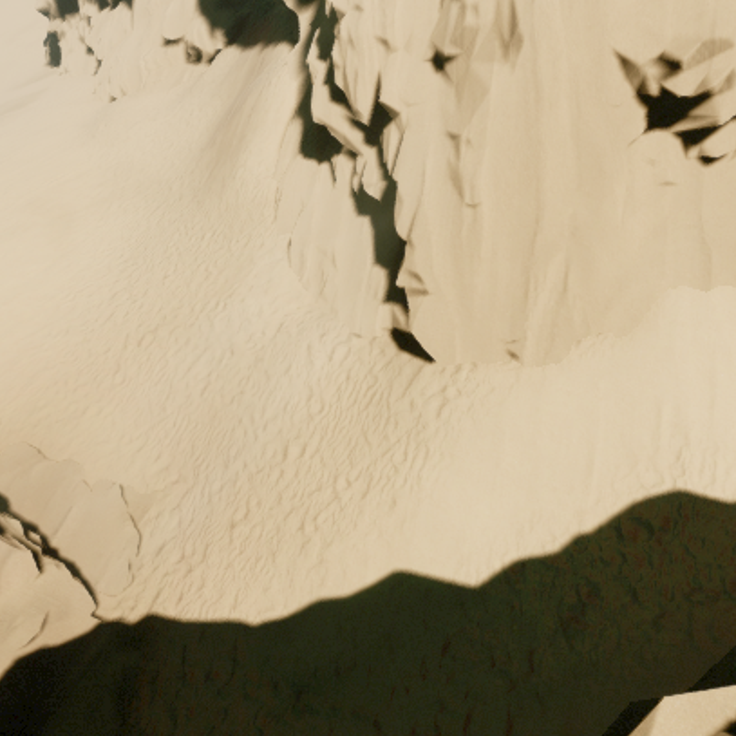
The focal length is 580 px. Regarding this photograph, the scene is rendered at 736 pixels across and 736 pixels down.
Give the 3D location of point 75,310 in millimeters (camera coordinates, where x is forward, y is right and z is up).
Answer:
(21164, -10746, 2164)

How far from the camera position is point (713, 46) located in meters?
11.0

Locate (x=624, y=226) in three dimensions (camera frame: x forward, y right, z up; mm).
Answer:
(12870, 5773, 3189)

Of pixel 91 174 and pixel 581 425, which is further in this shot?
pixel 91 174

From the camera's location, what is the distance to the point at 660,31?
1138 centimetres

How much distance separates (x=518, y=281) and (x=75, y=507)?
41.5 feet

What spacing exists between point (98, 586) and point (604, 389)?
1244 centimetres

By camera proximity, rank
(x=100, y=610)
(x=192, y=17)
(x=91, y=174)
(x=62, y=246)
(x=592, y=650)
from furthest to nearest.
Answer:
1. (x=192, y=17)
2. (x=91, y=174)
3. (x=62, y=246)
4. (x=100, y=610)
5. (x=592, y=650)

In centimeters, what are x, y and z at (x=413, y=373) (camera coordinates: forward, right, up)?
(1352, 106, -10)

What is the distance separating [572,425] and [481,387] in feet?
6.57

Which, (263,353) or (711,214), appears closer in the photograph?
(711,214)

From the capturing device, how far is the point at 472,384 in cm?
1271

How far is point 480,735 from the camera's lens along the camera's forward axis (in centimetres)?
980

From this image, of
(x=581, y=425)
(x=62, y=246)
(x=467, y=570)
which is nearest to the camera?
(x=467, y=570)

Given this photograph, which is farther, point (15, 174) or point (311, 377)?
point (15, 174)

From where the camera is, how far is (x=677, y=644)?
9586mm

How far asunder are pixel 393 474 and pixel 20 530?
345 inches

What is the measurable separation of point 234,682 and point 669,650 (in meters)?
8.12

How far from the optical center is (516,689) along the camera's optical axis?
9.97 m

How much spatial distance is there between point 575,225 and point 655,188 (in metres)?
2.04

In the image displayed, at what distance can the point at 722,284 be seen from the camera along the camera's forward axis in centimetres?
1244

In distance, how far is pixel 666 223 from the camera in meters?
12.8

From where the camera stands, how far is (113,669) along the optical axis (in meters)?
12.6
